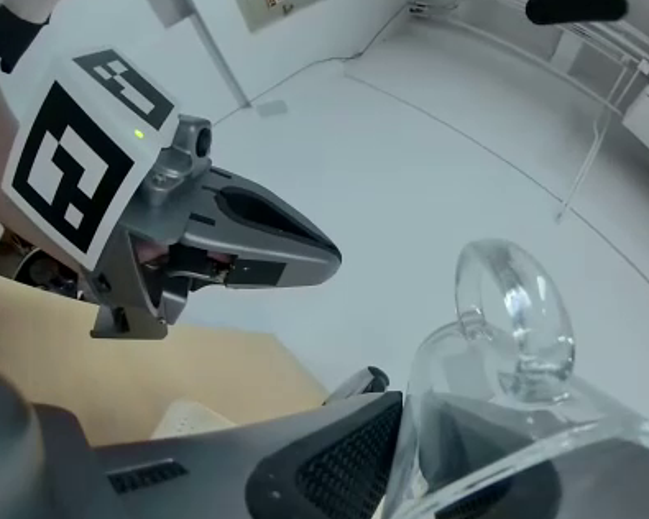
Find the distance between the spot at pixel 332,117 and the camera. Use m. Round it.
About 1.41 meters
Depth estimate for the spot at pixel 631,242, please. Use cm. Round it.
About 61 centimeters
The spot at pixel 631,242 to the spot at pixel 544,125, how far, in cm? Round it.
About 83 centimeters
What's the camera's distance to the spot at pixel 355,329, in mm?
About 943 millimeters
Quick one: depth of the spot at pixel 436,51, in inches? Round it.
About 55 inches
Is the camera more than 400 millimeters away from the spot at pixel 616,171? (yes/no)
Yes
